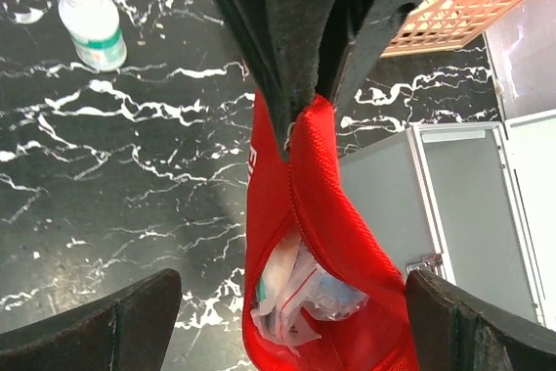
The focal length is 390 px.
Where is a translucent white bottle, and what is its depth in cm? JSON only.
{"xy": [90, 15], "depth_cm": 31.5}
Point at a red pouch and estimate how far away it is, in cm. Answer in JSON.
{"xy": [362, 360], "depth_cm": 21.3}
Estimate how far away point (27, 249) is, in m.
0.358
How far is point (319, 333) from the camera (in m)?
0.235
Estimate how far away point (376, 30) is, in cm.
11.7
